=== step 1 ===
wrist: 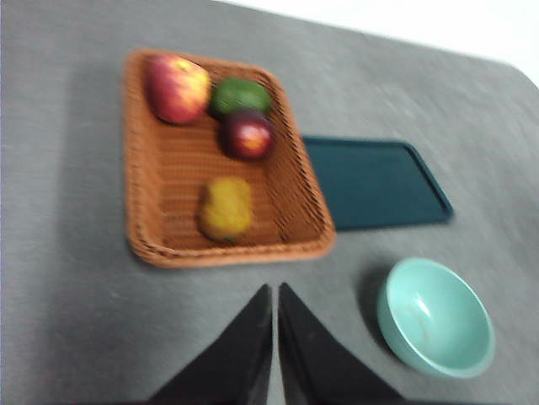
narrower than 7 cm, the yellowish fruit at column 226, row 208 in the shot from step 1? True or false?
true

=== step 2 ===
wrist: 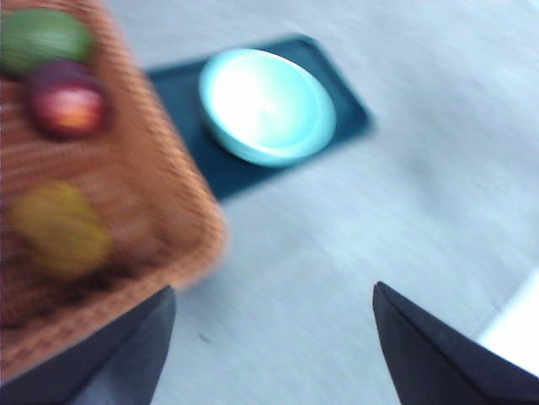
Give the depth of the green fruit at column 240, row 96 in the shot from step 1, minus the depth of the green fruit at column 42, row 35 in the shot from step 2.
16.9 cm

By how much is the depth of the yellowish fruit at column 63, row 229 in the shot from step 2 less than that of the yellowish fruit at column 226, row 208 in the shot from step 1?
11.7 cm

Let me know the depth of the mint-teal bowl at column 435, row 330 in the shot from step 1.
43.4 cm

